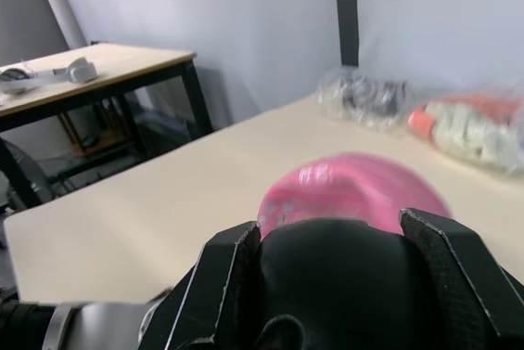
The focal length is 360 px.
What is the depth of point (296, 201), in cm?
31.6
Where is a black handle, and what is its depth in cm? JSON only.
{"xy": [341, 302], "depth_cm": 6.6}
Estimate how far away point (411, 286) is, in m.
0.071
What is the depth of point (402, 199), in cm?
26.0
